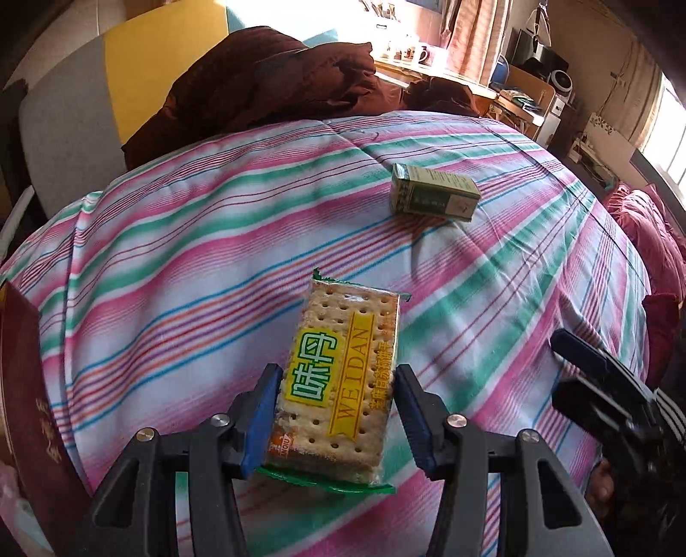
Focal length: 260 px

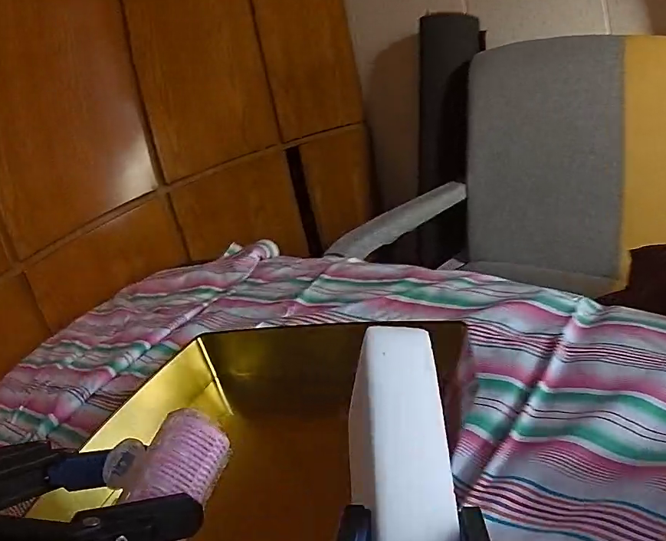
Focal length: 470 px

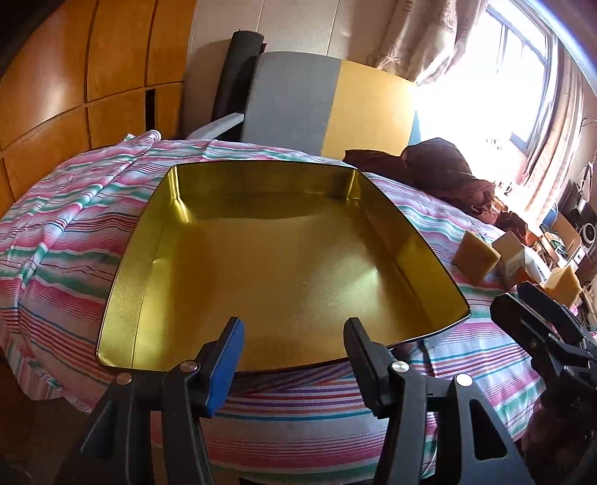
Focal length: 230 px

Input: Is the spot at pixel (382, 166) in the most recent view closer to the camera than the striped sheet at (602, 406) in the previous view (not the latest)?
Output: No.
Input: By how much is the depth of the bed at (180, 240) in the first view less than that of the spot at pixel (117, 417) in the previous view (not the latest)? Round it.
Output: 20 cm.
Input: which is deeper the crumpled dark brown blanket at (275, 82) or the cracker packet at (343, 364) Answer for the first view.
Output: The crumpled dark brown blanket.
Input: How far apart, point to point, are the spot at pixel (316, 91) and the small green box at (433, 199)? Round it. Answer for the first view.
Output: Roughly 21 cm.
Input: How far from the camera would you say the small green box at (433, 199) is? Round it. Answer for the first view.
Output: Roughly 19 cm.
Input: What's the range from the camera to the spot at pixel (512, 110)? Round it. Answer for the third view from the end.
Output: Roughly 100 cm.
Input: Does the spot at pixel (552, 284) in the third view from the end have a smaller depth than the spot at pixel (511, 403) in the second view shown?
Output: Yes.
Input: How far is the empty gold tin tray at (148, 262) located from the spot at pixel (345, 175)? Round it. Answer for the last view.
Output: Roughly 29 cm.
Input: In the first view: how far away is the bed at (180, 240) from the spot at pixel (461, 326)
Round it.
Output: Roughly 20 cm.
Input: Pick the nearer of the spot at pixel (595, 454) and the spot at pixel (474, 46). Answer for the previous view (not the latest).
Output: The spot at pixel (595, 454).
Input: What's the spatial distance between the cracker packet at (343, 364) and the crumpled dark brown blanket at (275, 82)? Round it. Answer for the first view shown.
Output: Roughly 30 cm.
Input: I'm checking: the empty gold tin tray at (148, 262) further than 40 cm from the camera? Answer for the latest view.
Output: No.
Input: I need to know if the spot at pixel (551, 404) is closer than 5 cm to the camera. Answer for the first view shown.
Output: No.
